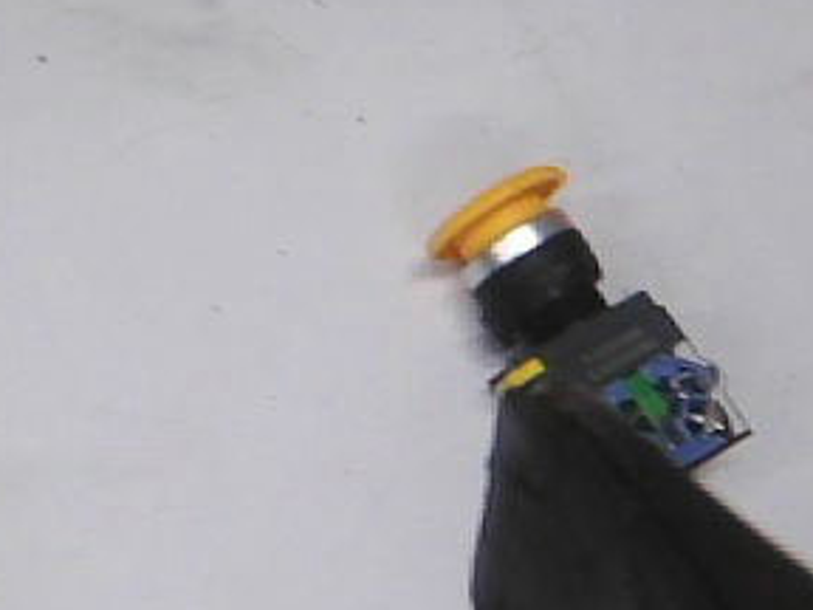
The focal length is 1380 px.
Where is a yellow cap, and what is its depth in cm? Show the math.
Position in the image: (523, 196)
Endpoints: (432, 255), (562, 170)
Apparent size = √((562 − 432)² + (255 − 170)²) = 155 px
Physical size ≈ 3.7 cm
Depth = focal length × physical size ÷ apparent size = 1380 × 3.7 ÷ 155 = 32.9 cm
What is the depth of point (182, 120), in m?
0.367
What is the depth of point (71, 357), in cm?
33.3
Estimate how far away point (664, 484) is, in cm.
9.2
